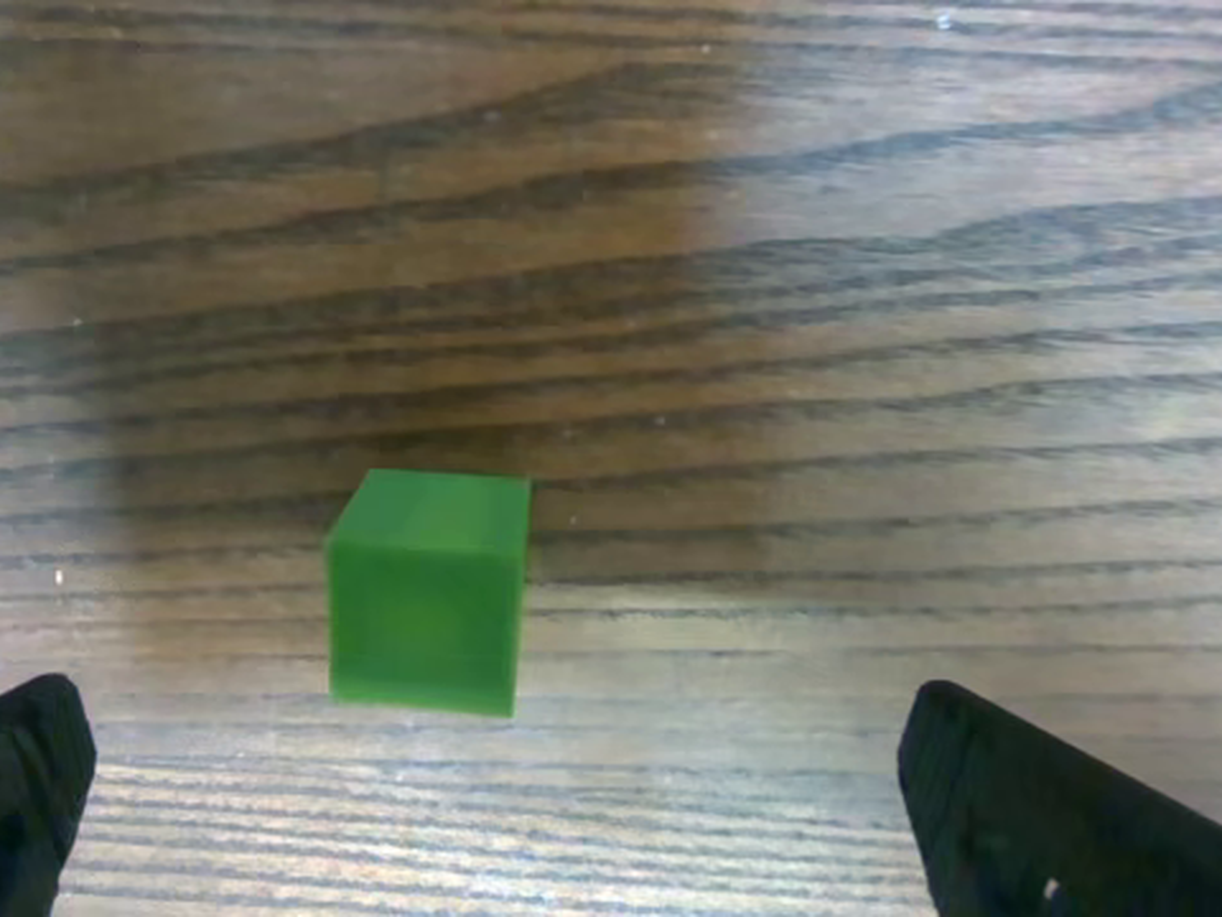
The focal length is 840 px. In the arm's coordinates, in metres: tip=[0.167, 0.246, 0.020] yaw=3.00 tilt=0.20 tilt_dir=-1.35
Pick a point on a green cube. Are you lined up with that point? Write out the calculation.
Green cube: pixel (428, 592)
Going straight down, the gripper lands at: (507, 671)
Error right in the picture: about -0.011 m
Error up in the picture: about 0.011 m
Picture right, in the arm's axes = (cos(yaw), sin(yaw)) = (cos(3.00), sin(3.00)) = (-0.990, 0.141)
Picture up, in the arm's axes = (-sin(yaw), cos(yaw)) = (-0.141, -0.990)
Move = error right * picture right + error up * picture up = -0.011 * (-0.990, 0.141) + 0.011 * (-0.141, -0.990) = (0.009, -0.012) m
Target = tip + move = (0.167, 0.246) + (0.009, -0.012) = (0.176, 0.234) m
Length of the move = sqrt(0.009^2 + (-0.012)^2) = 0.015 m
Lined up (within 0.02 m)? 0.015 < 0.02, so yes
